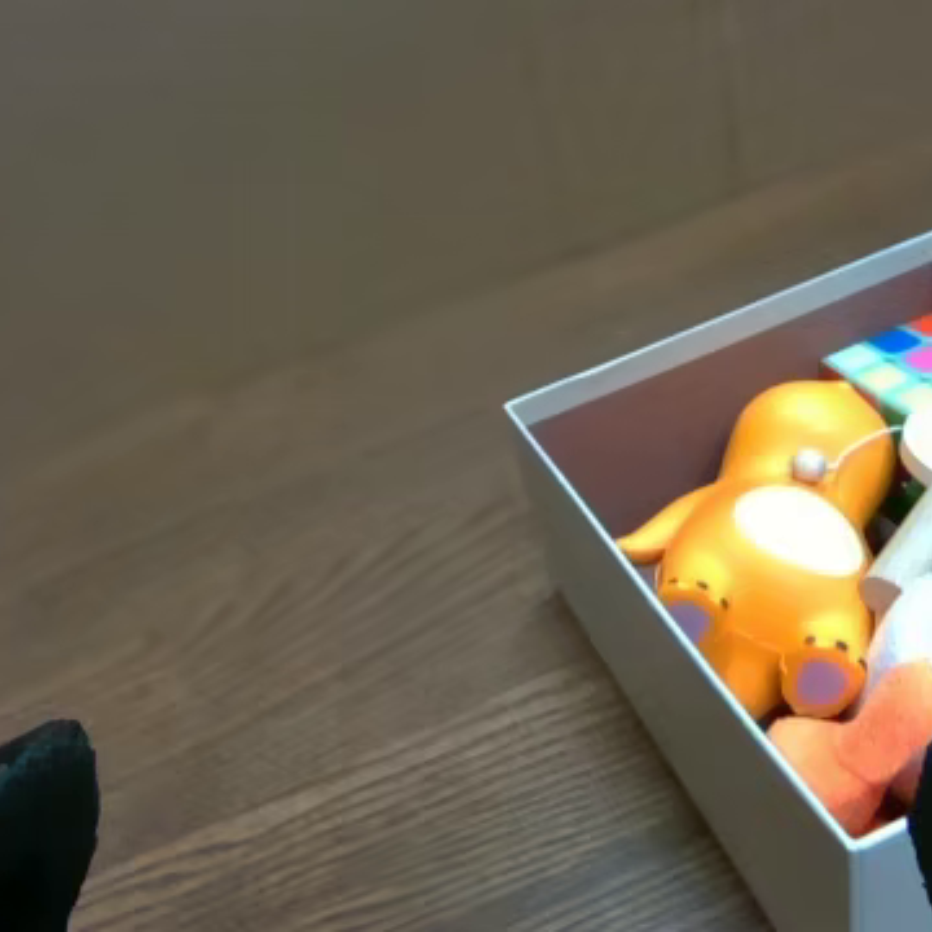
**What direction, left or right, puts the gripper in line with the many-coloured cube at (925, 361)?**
Right.

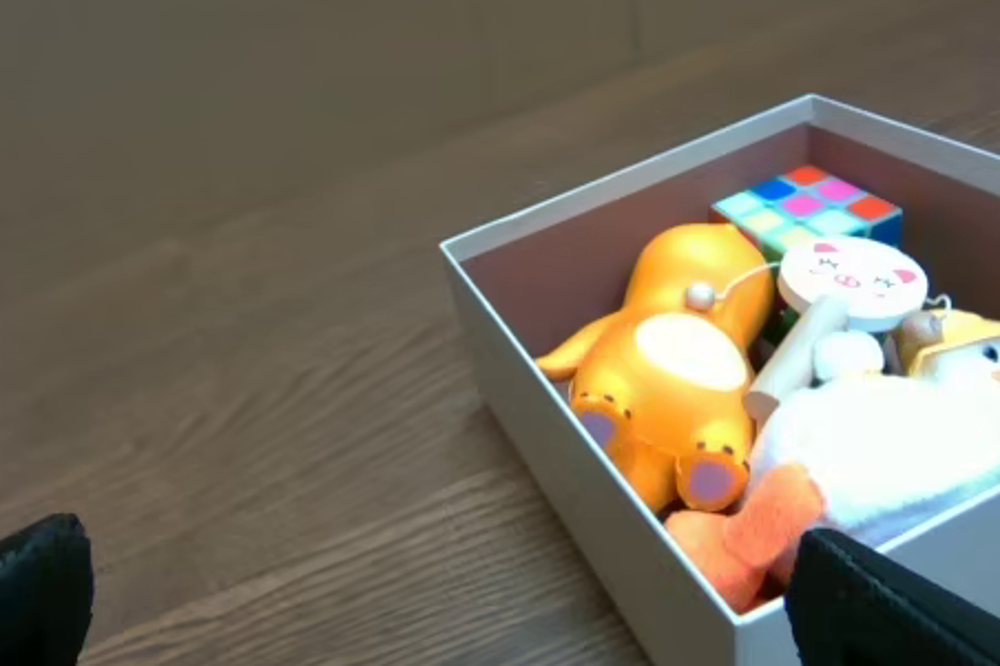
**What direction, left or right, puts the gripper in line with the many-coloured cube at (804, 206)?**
Right.

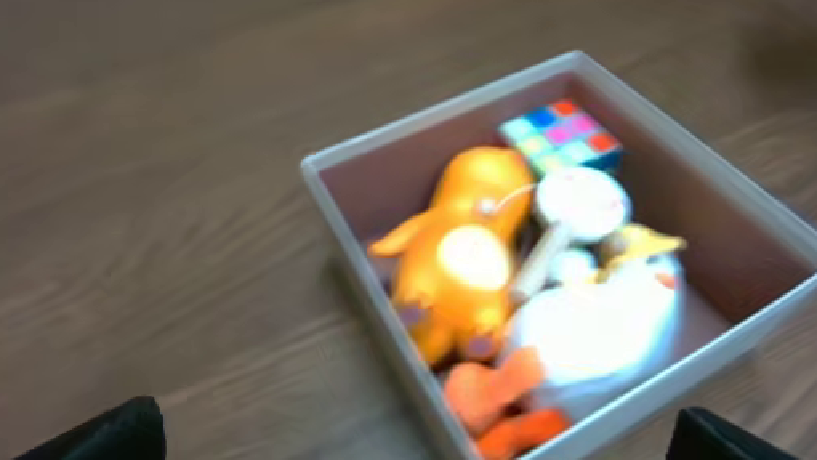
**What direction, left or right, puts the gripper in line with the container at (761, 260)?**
Right.

